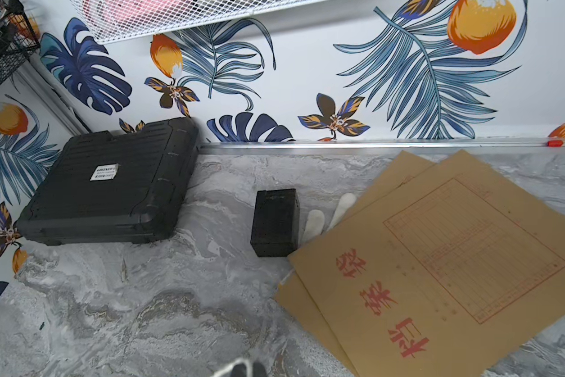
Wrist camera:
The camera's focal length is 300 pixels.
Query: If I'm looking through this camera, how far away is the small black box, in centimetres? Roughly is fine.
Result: 50
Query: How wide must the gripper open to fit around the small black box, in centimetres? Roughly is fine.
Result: 8
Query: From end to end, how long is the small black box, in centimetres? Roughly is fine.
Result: 11
